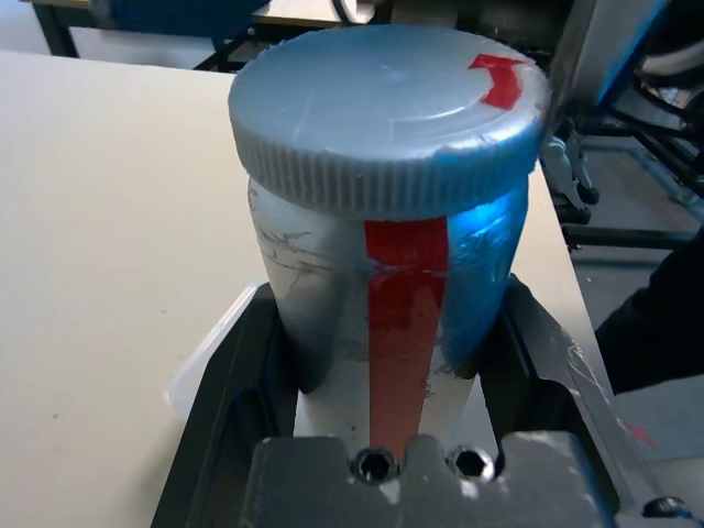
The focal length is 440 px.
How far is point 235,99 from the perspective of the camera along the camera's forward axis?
0.214ft

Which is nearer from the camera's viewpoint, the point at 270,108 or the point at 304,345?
the point at 270,108

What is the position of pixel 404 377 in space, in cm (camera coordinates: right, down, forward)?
(1.0, 2.2, 8.6)

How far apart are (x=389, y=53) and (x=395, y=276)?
0.127ft

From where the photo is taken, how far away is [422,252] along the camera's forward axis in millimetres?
64

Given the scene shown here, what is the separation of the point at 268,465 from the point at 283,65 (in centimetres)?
6.3

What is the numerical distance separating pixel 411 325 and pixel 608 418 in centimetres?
3.4

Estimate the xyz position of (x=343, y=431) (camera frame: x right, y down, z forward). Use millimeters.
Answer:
(-2, 40, 105)

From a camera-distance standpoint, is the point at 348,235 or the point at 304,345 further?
the point at 304,345

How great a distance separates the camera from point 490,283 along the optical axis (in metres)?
0.076

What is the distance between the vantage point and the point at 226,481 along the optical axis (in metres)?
0.069

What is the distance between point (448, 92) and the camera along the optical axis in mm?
63

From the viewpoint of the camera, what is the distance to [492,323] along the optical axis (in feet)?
0.293

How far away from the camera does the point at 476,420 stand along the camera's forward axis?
23.3 centimetres

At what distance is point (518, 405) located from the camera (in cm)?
8.1

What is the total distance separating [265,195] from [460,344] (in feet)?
0.151

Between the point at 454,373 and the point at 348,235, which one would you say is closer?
the point at 348,235

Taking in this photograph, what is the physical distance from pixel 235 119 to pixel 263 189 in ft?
0.036

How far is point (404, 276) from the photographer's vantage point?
0.219 feet

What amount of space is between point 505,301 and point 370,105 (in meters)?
0.052

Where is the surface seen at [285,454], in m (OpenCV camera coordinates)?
(-0.009, 0.027, 0.061)
